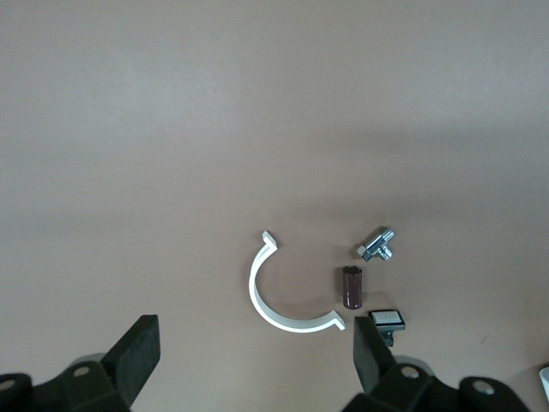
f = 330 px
### distance camera the spot at pixel (448, 194)
Approx. 48.6 cm

### What's the straight distance from the spot at pixel (387, 224) over to the spot at pixel (414, 190)?
Approx. 6.3 cm

### What's the camera depth reading for the spot at pixel (356, 49)?
Approx. 43.5 cm

